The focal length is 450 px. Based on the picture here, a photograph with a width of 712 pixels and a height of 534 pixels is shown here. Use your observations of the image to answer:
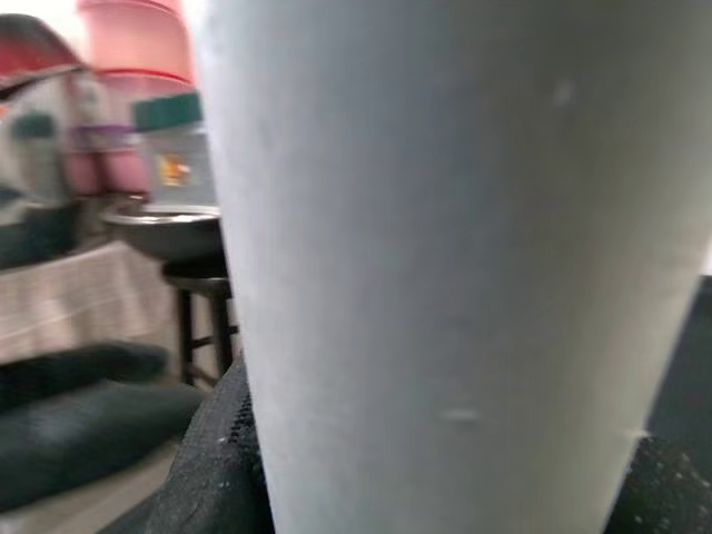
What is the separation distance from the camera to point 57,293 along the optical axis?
2.735 ft

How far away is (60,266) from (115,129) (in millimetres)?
300

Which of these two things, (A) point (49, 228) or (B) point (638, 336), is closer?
(B) point (638, 336)

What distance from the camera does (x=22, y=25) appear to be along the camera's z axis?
0.78 m

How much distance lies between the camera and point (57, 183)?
841mm

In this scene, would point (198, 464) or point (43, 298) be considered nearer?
point (198, 464)

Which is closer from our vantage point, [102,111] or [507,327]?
[507,327]

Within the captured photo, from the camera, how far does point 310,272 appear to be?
1.83 inches

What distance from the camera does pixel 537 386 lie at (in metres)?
0.05

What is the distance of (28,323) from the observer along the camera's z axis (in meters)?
0.81

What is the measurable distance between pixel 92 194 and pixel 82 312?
0.25 metres

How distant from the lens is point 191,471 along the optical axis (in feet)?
0.20

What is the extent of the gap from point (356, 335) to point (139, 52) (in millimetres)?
1087

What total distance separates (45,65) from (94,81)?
114mm

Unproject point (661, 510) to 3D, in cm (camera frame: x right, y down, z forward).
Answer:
(4.1, 3.3, 6.1)

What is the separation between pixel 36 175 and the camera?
812mm

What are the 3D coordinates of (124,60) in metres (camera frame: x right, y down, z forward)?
(-0.485, -0.420, 0.921)

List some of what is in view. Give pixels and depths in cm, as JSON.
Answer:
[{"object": "leg", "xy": [445, 256], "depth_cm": 4.2}]
